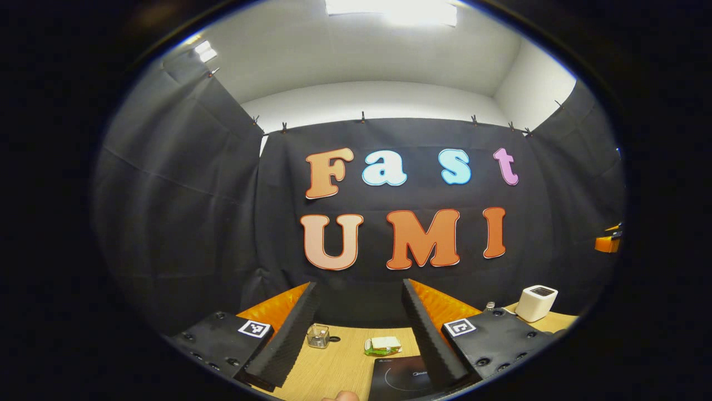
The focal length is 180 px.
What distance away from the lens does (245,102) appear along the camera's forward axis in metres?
2.499

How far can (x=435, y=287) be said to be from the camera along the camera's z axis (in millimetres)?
689

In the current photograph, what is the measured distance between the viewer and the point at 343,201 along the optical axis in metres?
0.883

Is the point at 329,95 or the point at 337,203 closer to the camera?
the point at 337,203

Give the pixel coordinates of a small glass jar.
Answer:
(318,336)

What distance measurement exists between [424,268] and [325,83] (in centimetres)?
320.4

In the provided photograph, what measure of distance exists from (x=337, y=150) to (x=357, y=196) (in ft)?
1.119

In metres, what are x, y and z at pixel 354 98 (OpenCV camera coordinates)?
(-0.023, -1.649, 2.151)

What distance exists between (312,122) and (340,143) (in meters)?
0.415

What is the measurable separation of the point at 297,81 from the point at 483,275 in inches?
139.16

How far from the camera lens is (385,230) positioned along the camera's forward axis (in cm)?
80.2

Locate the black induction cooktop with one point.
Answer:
(397, 376)

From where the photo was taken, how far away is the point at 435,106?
75.29 inches

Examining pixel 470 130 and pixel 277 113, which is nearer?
pixel 470 130

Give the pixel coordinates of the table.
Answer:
(328, 367)

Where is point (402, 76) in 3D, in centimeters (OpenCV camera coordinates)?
(72.5, -219.6, 203.9)

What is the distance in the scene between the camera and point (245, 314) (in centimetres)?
7.4

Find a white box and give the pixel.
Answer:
(537, 303)

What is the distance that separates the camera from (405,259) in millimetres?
746

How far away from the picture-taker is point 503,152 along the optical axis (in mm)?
745

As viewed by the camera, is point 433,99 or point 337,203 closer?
point 337,203
